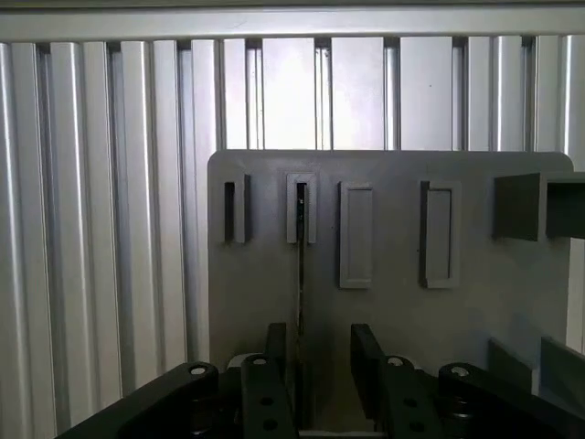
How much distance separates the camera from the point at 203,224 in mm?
208

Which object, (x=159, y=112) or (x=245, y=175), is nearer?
(x=245, y=175)

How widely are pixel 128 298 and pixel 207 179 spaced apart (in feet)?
0.280

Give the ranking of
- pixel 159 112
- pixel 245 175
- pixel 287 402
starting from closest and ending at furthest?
pixel 287 402
pixel 245 175
pixel 159 112

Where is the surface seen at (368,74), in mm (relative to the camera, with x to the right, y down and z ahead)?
(44, -85, 205)

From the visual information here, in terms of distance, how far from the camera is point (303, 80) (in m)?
0.205

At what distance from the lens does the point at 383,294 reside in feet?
0.667

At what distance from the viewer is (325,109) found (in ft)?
0.684

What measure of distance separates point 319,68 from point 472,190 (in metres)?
0.112

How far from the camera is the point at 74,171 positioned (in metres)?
0.206

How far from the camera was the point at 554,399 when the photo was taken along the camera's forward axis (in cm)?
19.4

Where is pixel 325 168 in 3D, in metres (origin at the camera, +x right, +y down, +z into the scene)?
(0.019, -0.031, 0.201)

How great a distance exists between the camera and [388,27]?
0.204 metres

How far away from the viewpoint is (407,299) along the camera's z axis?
0.204 metres

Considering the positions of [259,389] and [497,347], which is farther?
[497,347]

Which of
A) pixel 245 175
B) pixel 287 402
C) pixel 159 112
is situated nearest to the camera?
pixel 287 402

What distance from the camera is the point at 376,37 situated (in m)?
0.204

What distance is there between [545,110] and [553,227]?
0.226ft

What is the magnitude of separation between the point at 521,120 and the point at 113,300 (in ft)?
0.856

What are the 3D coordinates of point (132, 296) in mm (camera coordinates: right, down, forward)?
(-94, 43, 210)

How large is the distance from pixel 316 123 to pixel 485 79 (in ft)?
0.333

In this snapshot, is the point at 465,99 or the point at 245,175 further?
the point at 465,99

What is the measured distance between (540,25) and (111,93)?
0.251 metres
